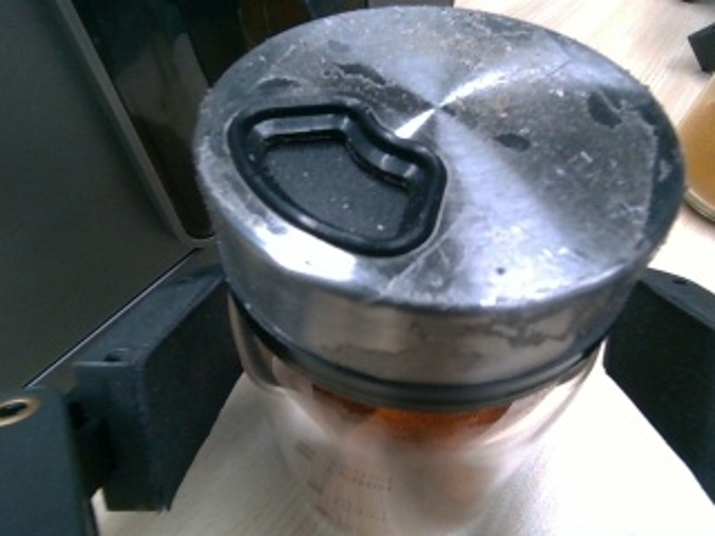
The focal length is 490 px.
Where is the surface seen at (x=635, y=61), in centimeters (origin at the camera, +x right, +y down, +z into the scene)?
(16.2, -12.1, 27.3)

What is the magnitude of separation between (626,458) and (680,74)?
0.24 m

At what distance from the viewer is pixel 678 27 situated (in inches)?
11.83

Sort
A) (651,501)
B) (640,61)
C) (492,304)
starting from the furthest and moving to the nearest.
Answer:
(640,61) > (651,501) > (492,304)

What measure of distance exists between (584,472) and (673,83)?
23.3 centimetres

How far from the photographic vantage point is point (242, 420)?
0.14 meters

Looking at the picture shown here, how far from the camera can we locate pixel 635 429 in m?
0.13

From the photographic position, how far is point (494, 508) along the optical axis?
0.399ft

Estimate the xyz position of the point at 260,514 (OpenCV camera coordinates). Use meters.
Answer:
(-0.024, 0.062, 0.123)

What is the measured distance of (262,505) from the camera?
12.4 centimetres

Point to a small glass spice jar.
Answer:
[434, 202]

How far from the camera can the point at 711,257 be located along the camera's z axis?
17.4 cm

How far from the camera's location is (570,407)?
138mm

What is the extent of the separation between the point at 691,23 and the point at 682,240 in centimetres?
21.6

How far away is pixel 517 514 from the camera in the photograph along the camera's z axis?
0.396ft

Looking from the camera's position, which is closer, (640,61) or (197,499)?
(197,499)

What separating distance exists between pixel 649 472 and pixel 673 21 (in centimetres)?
31.1
